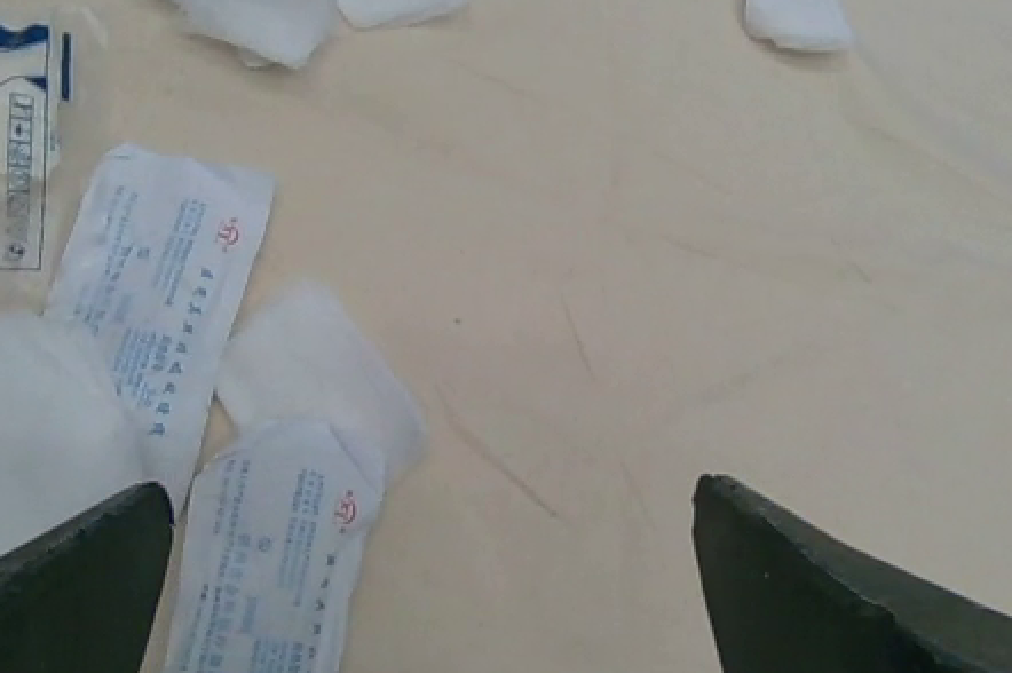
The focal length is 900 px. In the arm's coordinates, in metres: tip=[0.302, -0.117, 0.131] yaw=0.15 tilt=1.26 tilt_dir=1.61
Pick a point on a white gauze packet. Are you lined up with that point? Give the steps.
White gauze packet: pixel (163, 243)
Going straight down, the gripper lands at: (324, 584)
Gap right in the image ≈ -0.053 m
Gap up in the image ≈ 0.096 m
Image right, in the arm's axes = (cos(yaw), sin(yaw)) = (cos(0.15), sin(0.15)) = (0.989, 0.149)
Image up, in the arm's axes = (-sin(yaw), cos(yaw)) = (-0.149, 0.989)
Move = gap right × image right + gap up × image up = -0.053 × (0.989, 0.149) + 0.096 × (-0.149, 0.989) = (-0.067, 0.087) m
New position = tip + move = (0.302, -0.117) + (-0.067, 0.087) = (0.235, -0.030) m
Distance to move = √((-0.067)² + 0.087²) = 0.110 m
Lined up (within 0.02 m)? 0.110 ≥ 0.02, so no
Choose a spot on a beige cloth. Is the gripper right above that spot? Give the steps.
Beige cloth: pixel (653, 250)
Going straight down, the gripper lands at: (324, 584)
Gap right in the image ≈ 0.117 m
Gap up in the image ≈ 0.129 m
Image right, in the arm's axes = (cos(yaw), sin(yaw)) = (cos(0.15), sin(0.15)) = (0.989, 0.149)
Image up, in the arm's axes = (-sin(yaw), cos(yaw)) = (-0.149, 0.989)
Move = gap right × image right + gap up × image up = 0.117 × (0.989, 0.149) + 0.129 × (-0.149, 0.989) = (0.096, 0.145) m
New position = tip + move = (0.302, -0.117) + (0.096, 0.145) = (0.398, 0.028) m
Distance to move = √(0.096² + 0.145²) = 0.174 m
Lined up (within 0.02 m)? 0.174 ≥ 0.02, so no
